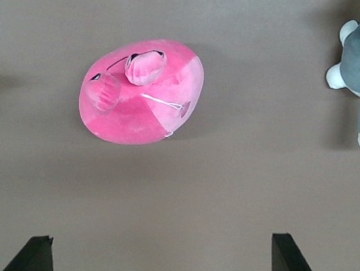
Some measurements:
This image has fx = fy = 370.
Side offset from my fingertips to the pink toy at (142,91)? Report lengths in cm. 4.3 centimeters left
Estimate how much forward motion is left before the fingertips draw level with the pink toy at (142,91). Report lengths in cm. around 31.5 centimeters
